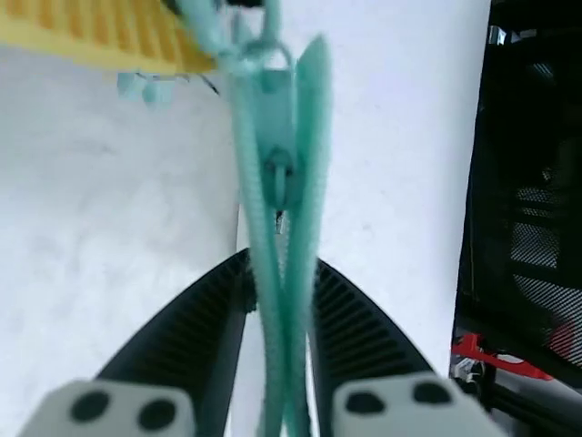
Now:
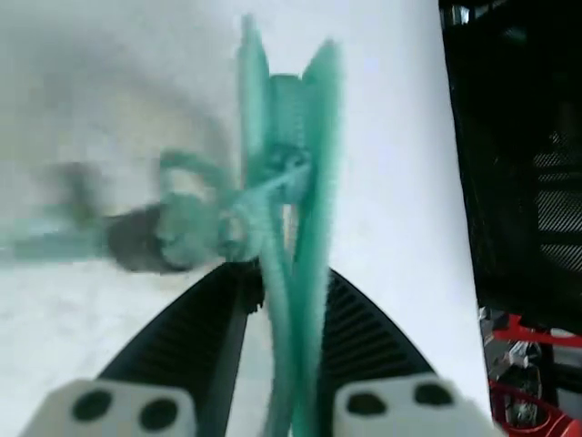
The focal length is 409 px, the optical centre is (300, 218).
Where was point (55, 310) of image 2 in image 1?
[58, 232]
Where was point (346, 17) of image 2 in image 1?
out of view
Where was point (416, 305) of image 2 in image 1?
[413, 308]
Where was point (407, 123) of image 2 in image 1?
[452, 123]
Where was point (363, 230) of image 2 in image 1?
[382, 222]
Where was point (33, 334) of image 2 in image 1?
[30, 251]
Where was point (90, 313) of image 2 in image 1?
[94, 243]
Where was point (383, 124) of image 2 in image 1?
[429, 117]
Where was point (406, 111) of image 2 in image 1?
[454, 110]
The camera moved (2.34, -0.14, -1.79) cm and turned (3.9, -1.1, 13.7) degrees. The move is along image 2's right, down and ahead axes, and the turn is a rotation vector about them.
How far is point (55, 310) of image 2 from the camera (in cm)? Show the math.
Same point in image 1: (58, 232)
Lens distortion: small
Without the rotation = (58, 232) rotated by (-3.9, 1.1, -13.7) degrees = (80, 315)
Shift in x = 80 - 55 = 25 px
Pixels from centre = 80 - 300 = -220 px
Depth = (focal length * move right - pixels from centre * move ahead) / shift = (409 * 2.34 - (-220) * (-1.79)) / 25 = (957.06 - 393.8) / 25 = 563.26 / 25 = 22.5 cm
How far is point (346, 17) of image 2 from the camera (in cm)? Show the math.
Same point in image 1: out of view, so can't triangulate
Depth ≈ 39.0 cm
